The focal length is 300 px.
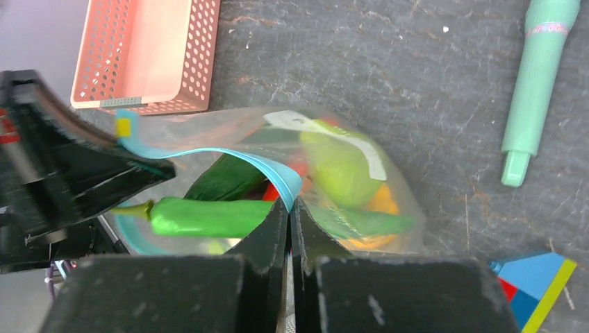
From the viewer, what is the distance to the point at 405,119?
38.4cm

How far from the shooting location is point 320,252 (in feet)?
0.265

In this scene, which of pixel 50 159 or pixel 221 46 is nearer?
pixel 50 159

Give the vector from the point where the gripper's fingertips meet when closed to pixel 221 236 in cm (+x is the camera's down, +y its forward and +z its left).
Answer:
(3.6, 8.0, 5.3)

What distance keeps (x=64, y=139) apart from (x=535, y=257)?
41.0cm

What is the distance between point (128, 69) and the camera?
0.553m

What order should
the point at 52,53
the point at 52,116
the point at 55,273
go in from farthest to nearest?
1. the point at 52,53
2. the point at 55,273
3. the point at 52,116

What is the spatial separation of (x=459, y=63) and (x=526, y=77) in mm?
75

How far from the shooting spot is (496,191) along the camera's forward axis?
337 millimetres

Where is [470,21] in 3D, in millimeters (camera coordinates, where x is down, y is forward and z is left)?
(-186, 379, -226)

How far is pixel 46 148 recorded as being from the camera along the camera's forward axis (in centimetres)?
18.4

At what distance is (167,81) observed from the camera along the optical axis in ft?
1.702

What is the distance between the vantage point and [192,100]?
0.441 metres

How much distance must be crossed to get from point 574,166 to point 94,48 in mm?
686

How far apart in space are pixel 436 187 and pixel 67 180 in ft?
1.185

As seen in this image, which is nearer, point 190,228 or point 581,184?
point 190,228

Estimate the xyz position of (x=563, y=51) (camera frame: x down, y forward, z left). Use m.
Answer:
(-0.133, 0.341, -0.309)

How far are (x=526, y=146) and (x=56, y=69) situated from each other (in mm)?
783

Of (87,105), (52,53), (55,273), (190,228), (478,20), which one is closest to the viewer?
(190,228)

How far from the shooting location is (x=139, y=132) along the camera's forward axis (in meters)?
0.234

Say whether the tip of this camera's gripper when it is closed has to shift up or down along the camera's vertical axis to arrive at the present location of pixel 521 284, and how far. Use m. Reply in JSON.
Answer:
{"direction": "down", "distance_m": 0.098}

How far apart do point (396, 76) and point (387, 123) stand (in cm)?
6.5

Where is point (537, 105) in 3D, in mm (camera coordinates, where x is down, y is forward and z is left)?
(-66, 313, -257)

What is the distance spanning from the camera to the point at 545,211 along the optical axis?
1.051ft

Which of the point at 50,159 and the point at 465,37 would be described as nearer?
the point at 50,159

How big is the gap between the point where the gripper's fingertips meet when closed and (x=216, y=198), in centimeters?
12.2

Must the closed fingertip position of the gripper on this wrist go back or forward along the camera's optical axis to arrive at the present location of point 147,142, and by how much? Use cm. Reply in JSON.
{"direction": "forward", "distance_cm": 8.0}
